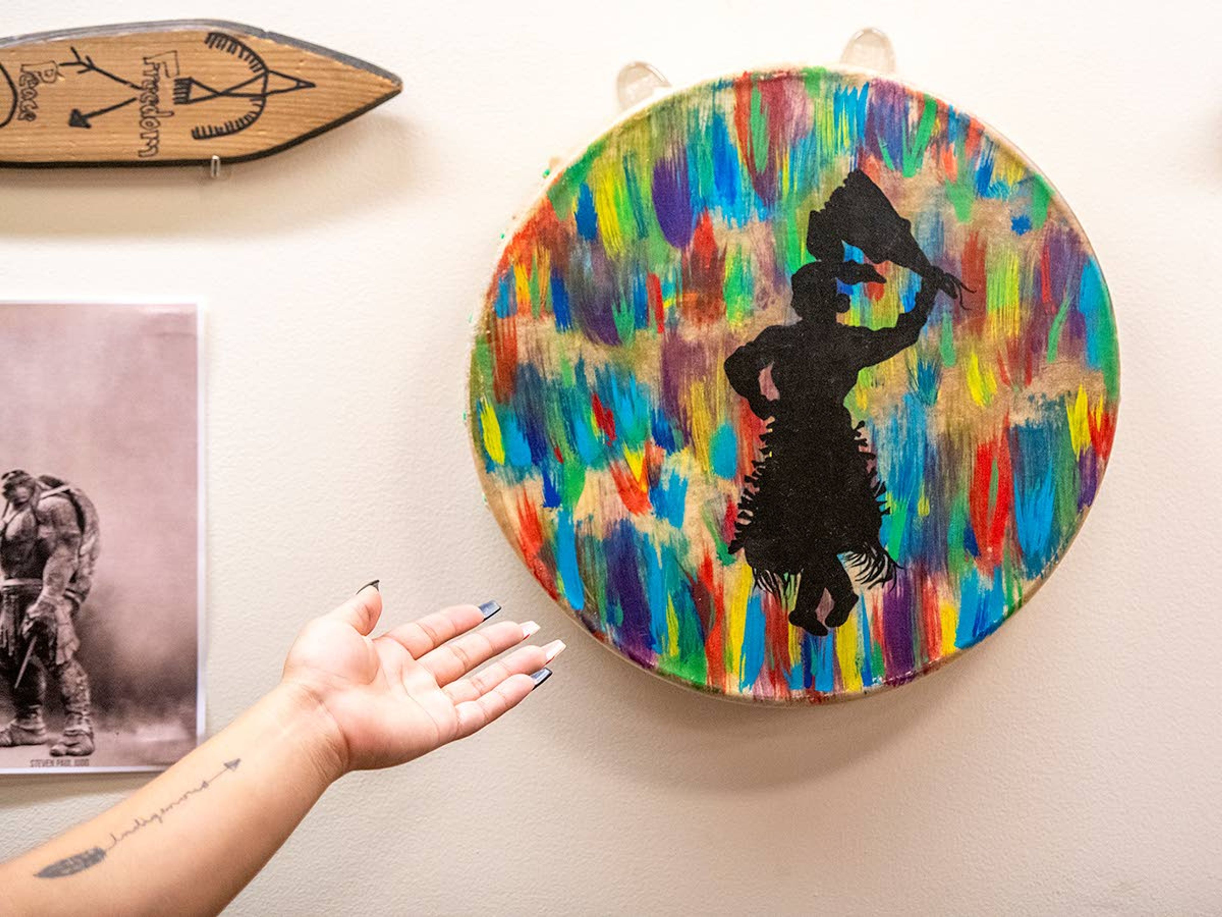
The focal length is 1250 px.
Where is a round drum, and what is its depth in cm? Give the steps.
Location: (792, 383)
Edge pixels: (489, 495), (1100, 275)
Size in the image = √((1100 - 489)² + (495 - 275)²) = 649 px
Real size ≈ 40.0 cm
Distance from the camera = focal length · real size / size in the image = 1250 · 40.0 / 649 = 77.0 cm
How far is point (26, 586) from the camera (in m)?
0.80
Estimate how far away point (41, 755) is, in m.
0.81
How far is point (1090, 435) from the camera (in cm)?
78.1
